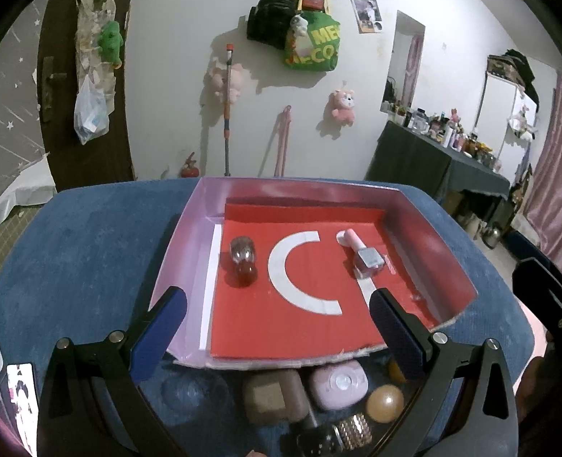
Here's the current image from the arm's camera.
Q1. What distance separates the red-lined box seen at (420,242) from the lilac case seen at (338,387), in inches? Round it. Digits only.
A1. 9

Q2. Need depth of the point at (442,243) from the camera. In inches, please. Round it. Digits only.
A2. 9

Q3. How far back from the lens is the red-lined box seen at (420,242), in inches? Round it. Digits only.
A3. 11

Q4. What's the range from the camera to the brown block seen at (274,396), in inches? Round it. Digits only.
A4. 5

Q5. What's the depth to the lilac case seen at (338,387), in inches? Round it. Digits only.
A5. 6

Q6. Tell me the distance between the camera and the yellowish ball seen at (385,403). In inches, please. Round it. Digits only.
A6. 5

